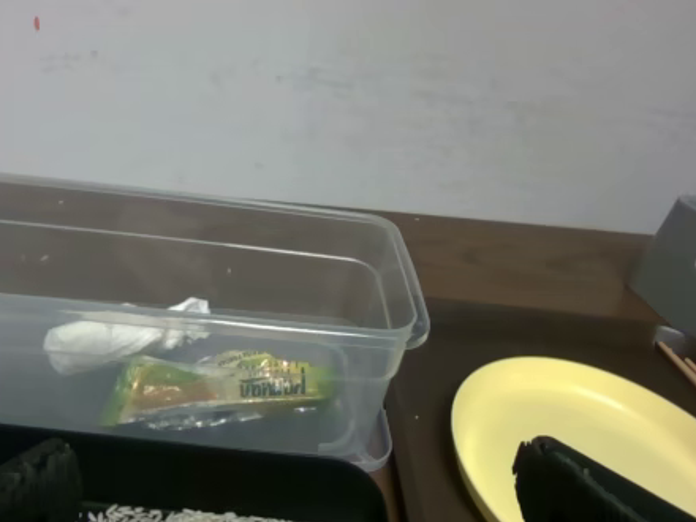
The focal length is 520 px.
Determine the axial distance between the fingertips and the white tissue at pixel (87, 345). Roughly is fine.

0.14m.

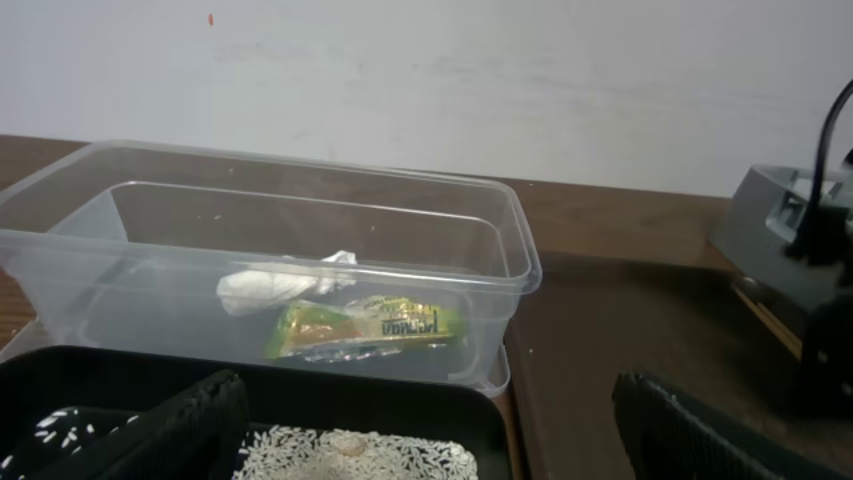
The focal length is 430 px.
Determine the axial distance between the fingertips and the black tray at pixel (60, 378). Roughly is fine.

0.11m.

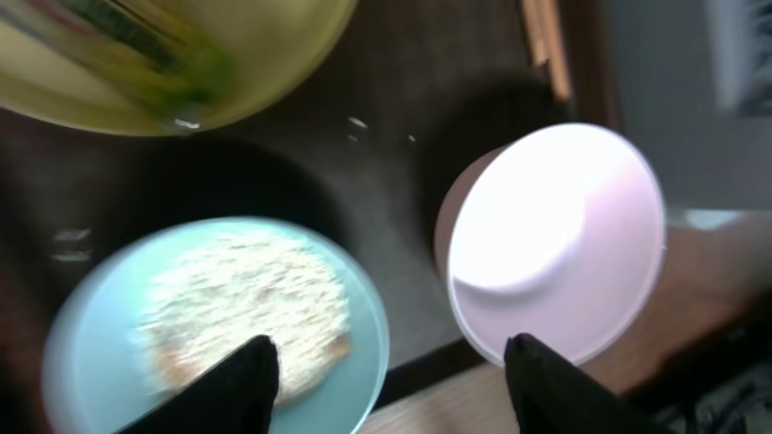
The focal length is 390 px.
Determine the axial distance between the fingertips and the light blue bowl at pixel (98, 398). Roughly is fine.

0.03m.

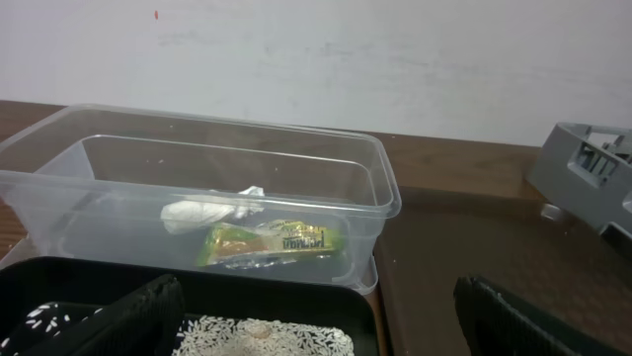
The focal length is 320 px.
Determine the axial distance between the fingertips and the white tissue at pixel (188, 216). Roughly is fine.

0.14m.

